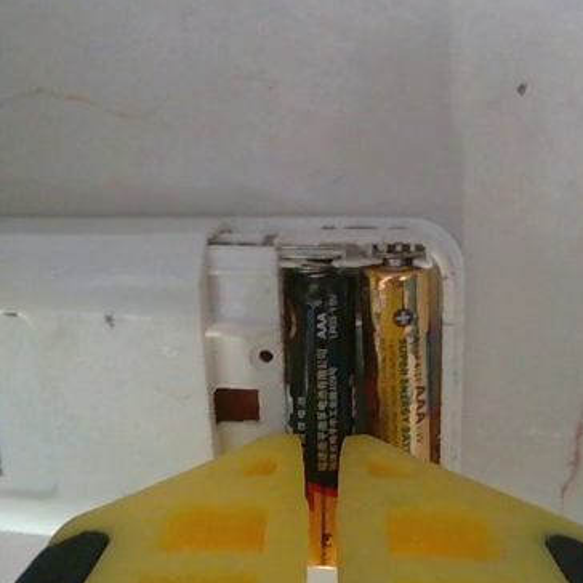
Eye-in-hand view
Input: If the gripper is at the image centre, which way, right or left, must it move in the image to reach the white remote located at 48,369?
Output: Left.
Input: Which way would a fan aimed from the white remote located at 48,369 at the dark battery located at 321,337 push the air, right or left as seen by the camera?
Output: Right.
